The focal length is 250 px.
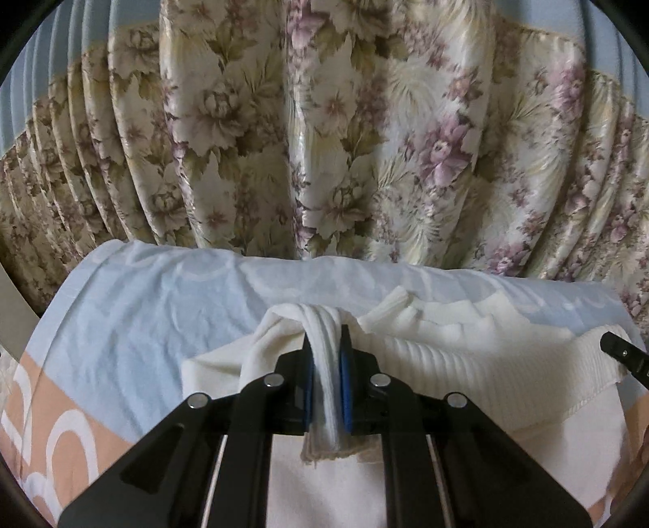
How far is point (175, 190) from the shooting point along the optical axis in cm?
48.0

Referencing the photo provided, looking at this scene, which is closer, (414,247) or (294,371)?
(294,371)

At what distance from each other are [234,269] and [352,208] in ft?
1.012

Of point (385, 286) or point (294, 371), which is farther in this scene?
point (385, 286)

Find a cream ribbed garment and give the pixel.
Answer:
(467,362)

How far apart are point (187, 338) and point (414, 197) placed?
388 millimetres

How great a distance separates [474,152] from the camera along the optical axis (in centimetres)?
29.0

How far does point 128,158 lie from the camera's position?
0.365m

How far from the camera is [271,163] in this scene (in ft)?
1.535

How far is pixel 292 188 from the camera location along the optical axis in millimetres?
453

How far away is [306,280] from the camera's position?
0.256 metres

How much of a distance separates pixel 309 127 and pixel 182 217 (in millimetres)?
381

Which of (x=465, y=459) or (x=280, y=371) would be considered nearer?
(x=465, y=459)

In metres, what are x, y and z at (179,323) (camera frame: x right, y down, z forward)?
(-0.143, 0.055, 0.210)

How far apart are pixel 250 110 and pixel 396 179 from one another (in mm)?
304

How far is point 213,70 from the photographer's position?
0.277 m

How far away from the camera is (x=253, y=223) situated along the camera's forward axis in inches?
20.82

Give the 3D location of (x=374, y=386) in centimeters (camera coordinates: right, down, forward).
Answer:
(1.7, 4.0, 7.6)
